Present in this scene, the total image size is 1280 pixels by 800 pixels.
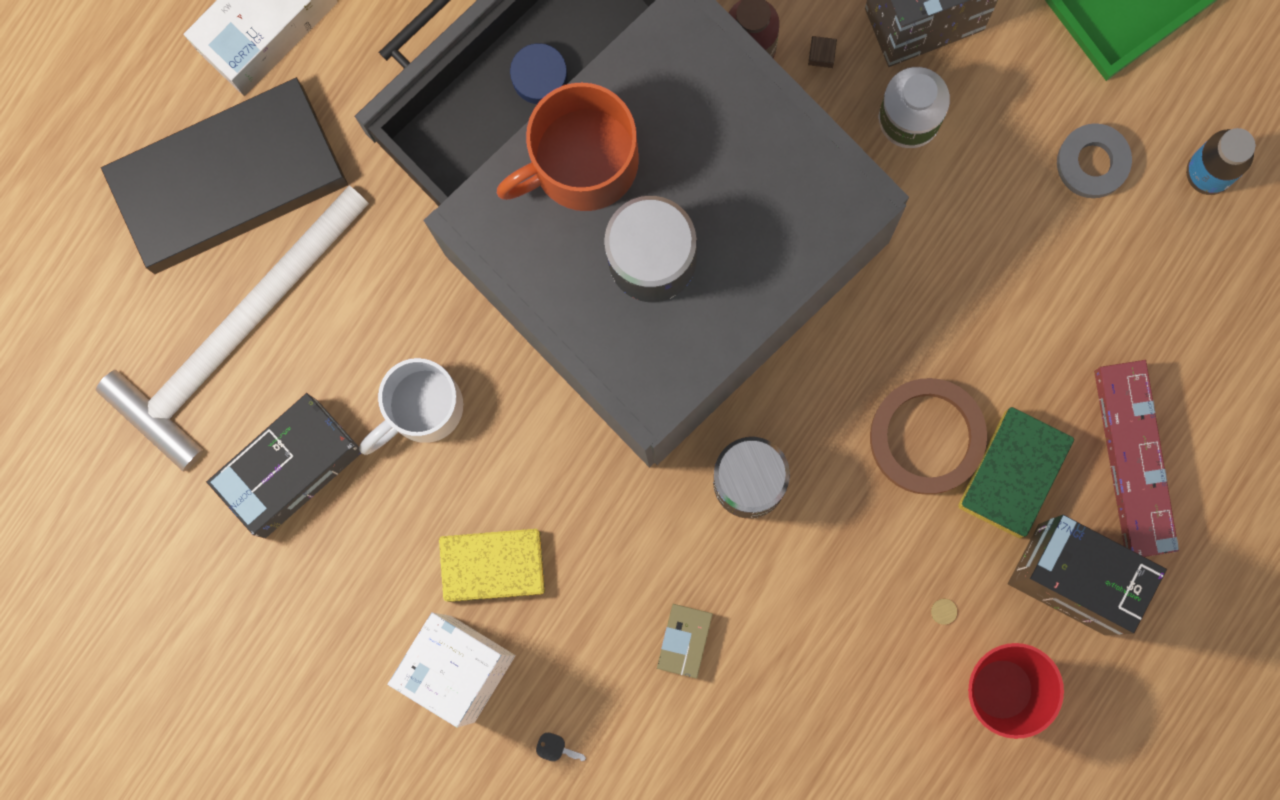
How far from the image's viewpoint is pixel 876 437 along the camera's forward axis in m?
2.572

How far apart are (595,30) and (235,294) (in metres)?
0.418

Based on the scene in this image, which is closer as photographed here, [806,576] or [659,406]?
[659,406]

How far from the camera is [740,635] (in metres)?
2.582

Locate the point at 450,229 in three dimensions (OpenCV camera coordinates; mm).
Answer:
(-160, -144, 2403)

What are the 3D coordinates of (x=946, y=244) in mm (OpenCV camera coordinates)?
(281, -143, 2611)

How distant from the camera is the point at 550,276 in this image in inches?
94.40

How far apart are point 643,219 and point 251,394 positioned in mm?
502

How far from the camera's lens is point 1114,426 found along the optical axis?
255.2 cm

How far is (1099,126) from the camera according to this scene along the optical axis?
259.9 cm

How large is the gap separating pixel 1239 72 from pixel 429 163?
75.2cm

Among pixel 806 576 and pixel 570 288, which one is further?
pixel 806 576

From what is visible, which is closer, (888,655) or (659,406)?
(659,406)

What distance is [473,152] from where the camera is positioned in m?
2.508

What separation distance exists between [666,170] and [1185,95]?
0.533 m

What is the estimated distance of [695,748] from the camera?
2574mm

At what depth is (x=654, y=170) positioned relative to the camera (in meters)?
2.404

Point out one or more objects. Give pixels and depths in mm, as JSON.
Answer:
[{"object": "box", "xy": [1136, 458], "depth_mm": 2549}, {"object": "cylinder", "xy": [537, 72], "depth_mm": 2487}]
